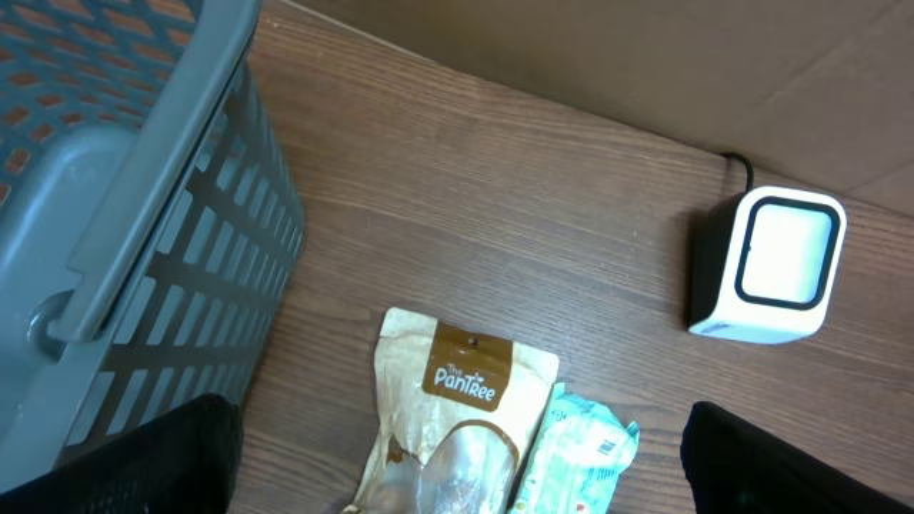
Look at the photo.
[request] What left-right shift would put the TCP in line with the basket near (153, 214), in cm?
[reply] 8.8 centimeters to the left
[request] From the camera, how far is the basket, in cm?
[reply] 13.5 centimeters
[request] How much up or down, in end-effector terms, separates the jaws' aim from the basket, in cm?
[reply] 2.4 centimeters up
